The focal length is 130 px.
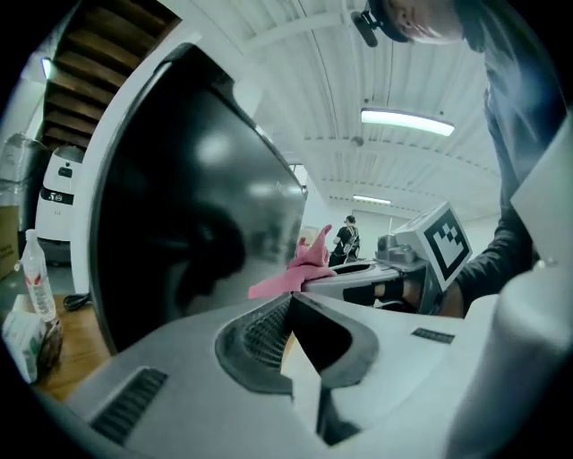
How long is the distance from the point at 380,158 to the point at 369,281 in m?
3.198

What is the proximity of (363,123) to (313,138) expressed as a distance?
39.23 inches

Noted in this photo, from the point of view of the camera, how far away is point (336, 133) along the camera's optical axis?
204.1 cm

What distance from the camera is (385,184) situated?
10.618 feet

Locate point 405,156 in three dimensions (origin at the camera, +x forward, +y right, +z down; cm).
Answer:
(174.0, 198.3, -120.5)

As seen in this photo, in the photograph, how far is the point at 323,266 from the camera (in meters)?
0.149

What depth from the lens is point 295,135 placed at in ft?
6.879

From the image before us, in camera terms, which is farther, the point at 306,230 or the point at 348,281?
the point at 306,230

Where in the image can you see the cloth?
(300,269)

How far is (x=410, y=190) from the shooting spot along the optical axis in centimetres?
301.4

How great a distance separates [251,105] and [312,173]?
2452 millimetres

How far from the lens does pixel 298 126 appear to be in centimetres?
204.5

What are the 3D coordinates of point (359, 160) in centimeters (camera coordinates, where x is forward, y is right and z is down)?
(263.2, 155.0, -147.8)

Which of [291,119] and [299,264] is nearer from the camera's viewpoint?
[299,264]

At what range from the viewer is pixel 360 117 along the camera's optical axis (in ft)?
5.084

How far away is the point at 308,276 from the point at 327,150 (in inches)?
110.88

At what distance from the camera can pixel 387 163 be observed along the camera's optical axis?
2.389m

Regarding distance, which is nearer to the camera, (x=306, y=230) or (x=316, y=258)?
(x=316, y=258)
